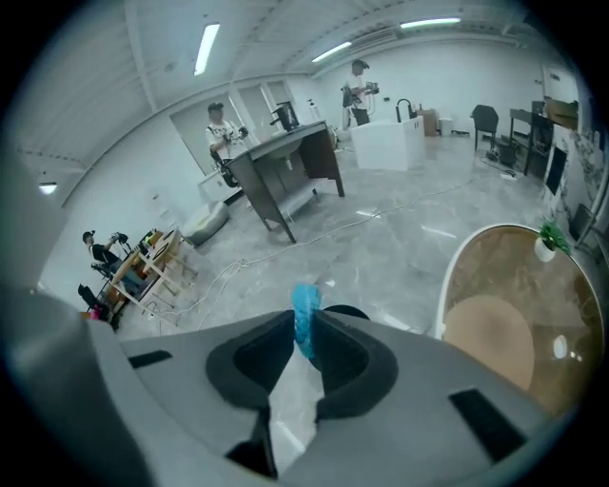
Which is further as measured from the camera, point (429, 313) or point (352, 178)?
point (352, 178)

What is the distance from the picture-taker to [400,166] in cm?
135.9

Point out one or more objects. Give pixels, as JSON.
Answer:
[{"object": "blue strip", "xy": [305, 321]}, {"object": "bin", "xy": [347, 311]}]

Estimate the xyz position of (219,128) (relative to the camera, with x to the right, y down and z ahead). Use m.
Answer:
(-1.046, -1.387, 1.338)

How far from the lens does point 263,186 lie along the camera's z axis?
32.14 inches

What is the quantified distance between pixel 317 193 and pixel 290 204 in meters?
0.583

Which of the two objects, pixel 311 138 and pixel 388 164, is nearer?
pixel 311 138

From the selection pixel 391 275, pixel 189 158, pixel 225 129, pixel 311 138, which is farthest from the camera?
pixel 189 158

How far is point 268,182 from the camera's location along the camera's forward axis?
125.1 centimetres

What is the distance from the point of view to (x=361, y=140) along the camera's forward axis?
4.851 feet

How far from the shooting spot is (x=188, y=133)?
212.7 centimetres

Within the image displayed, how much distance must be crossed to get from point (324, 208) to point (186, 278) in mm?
1689

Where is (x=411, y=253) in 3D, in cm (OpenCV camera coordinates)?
(59.9, 6.7, 69.4)

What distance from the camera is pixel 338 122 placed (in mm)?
3693

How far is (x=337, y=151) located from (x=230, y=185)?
8.190 feet

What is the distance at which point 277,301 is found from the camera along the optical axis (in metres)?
0.788

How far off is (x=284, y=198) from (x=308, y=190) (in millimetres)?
247

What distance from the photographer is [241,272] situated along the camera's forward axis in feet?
3.613
